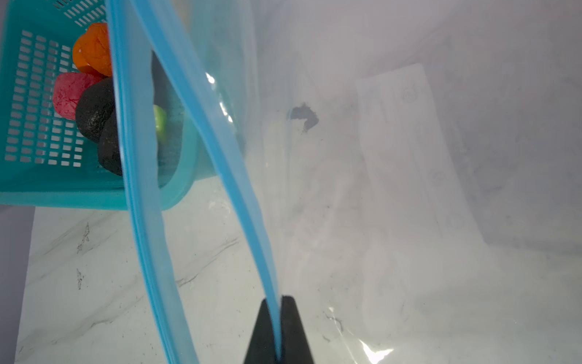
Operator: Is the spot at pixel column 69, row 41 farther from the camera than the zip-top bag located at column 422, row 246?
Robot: Yes.
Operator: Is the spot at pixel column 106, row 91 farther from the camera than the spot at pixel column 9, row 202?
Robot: Yes.
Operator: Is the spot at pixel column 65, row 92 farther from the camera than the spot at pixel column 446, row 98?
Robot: Yes.
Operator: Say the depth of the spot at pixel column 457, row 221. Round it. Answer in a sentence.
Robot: Its depth is about 0.18 m.
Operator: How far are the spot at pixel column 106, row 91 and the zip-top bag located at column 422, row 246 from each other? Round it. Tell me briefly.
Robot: Close to 0.37 m.
